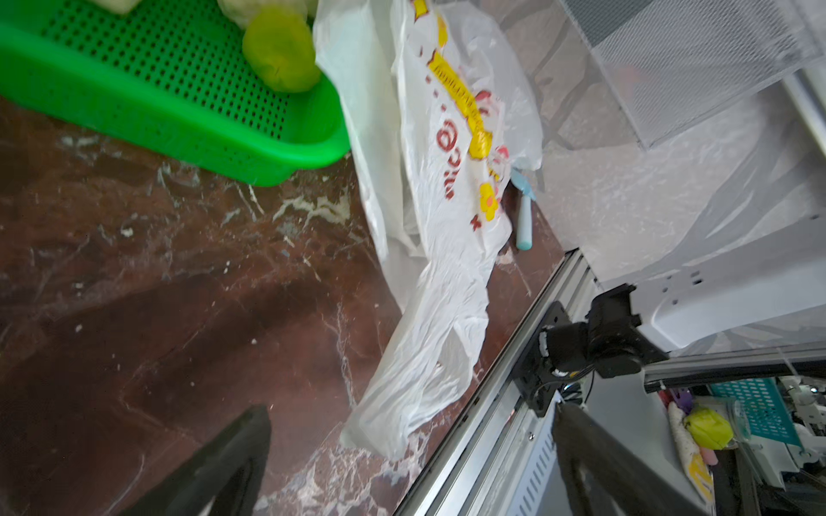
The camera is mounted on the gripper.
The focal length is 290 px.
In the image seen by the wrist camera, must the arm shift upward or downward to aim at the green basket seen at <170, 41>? up
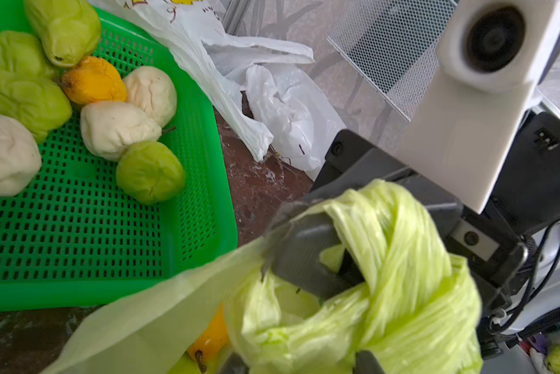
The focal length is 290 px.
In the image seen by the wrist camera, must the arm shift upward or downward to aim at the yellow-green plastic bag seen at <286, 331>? up
